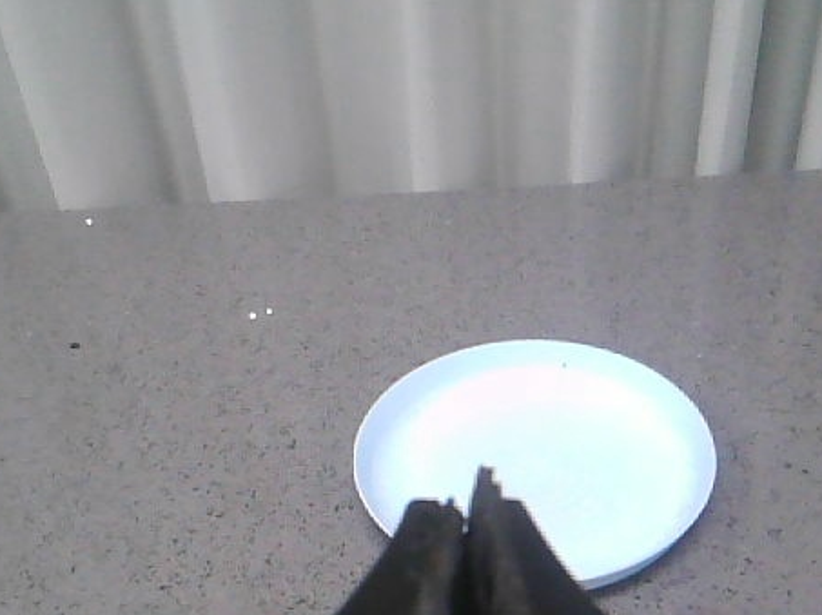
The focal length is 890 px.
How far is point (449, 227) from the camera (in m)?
0.70
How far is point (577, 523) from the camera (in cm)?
43.8
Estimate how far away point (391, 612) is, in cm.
8.7
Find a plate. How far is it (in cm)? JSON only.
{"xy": [590, 438], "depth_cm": 49.0}
